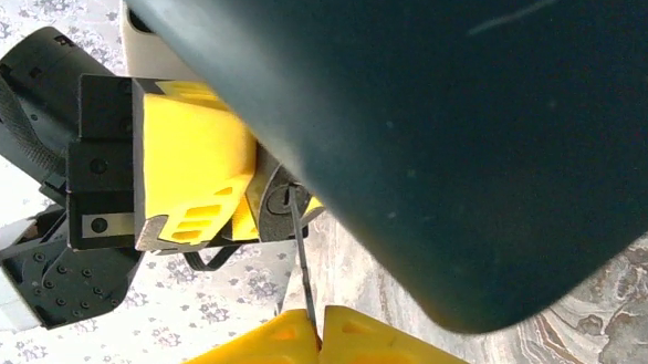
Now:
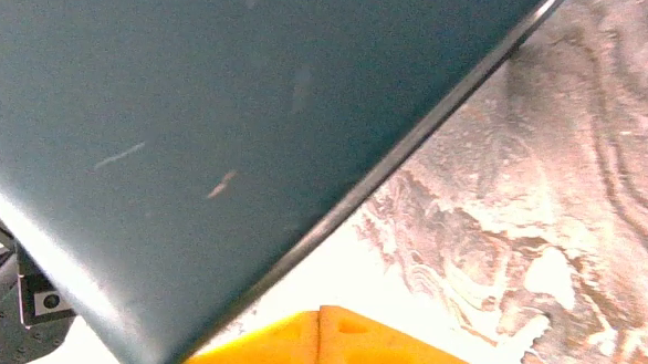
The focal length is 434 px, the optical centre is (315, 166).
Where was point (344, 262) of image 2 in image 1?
hidden
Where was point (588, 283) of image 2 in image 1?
out of view
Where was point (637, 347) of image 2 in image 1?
out of view
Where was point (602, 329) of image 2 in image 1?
out of view
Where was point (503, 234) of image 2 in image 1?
hidden
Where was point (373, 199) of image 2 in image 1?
hidden
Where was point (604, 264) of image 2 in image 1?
out of view
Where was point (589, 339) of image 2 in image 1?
out of view
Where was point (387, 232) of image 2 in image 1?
hidden
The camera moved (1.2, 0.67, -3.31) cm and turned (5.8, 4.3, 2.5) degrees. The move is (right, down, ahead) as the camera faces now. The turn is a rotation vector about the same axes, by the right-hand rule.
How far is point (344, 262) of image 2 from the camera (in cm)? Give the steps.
Same point in image 1: hidden, so can't triangulate
Depth by eye ≈ 34.7 cm
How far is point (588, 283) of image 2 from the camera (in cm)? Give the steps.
Same point in image 1: out of view, so can't triangulate
Depth by eye ≈ 13.4 cm
